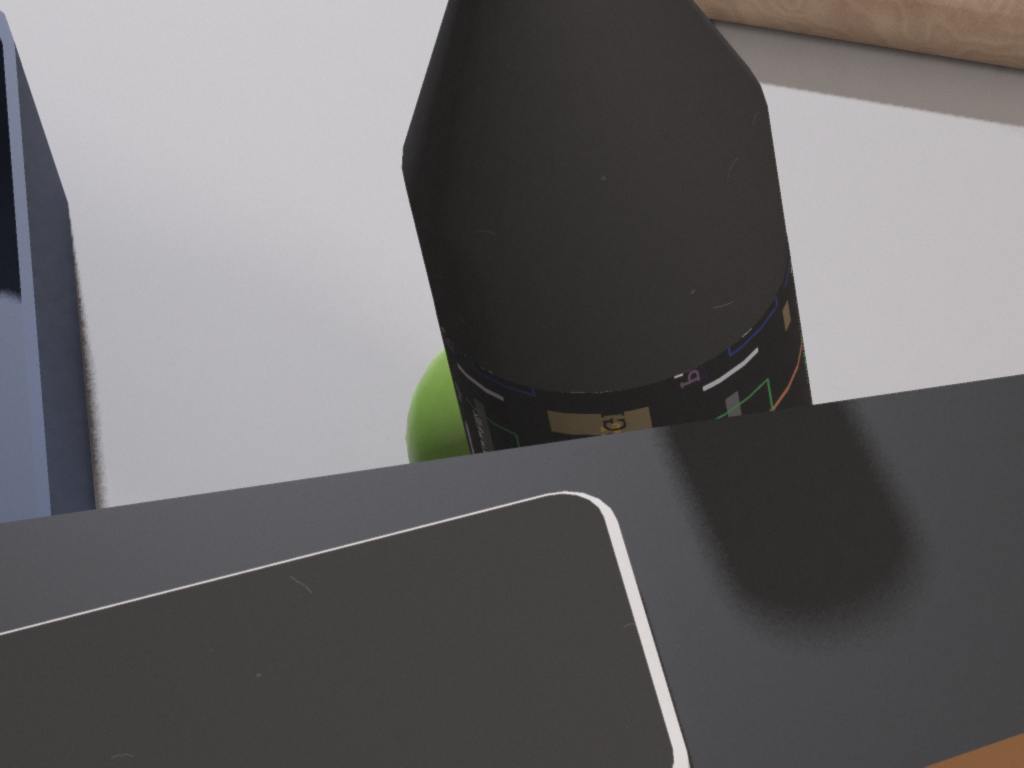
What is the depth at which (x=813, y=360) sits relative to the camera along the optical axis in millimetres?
955

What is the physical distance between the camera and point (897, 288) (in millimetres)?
969

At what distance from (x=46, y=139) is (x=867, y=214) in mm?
233

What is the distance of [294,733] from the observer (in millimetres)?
588

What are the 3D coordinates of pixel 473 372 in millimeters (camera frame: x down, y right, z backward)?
(-2, -8, -760)

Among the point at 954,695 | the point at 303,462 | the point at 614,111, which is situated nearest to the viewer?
the point at 954,695

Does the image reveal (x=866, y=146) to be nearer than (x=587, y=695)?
No

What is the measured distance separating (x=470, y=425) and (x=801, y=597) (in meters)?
0.19

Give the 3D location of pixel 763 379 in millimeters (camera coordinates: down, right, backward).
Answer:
(-1, 53, -762)

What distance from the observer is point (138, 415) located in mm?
982

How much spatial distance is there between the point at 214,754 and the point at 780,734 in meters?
0.09

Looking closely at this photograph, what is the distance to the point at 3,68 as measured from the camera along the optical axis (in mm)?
1036

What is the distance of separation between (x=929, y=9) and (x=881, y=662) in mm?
455

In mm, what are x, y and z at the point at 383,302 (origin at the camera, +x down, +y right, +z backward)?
(-22, -35, -998)

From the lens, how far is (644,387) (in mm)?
744

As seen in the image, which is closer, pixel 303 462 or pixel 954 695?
pixel 954 695

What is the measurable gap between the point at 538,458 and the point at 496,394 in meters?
0.12

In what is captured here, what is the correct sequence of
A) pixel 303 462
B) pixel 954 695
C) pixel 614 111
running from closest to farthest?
pixel 954 695 → pixel 614 111 → pixel 303 462

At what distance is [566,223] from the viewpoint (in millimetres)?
717

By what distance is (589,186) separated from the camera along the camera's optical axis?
2.341ft

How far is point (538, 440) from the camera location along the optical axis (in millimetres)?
760

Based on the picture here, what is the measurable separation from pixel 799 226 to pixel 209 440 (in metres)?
0.17

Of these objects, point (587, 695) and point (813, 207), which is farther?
point (813, 207)
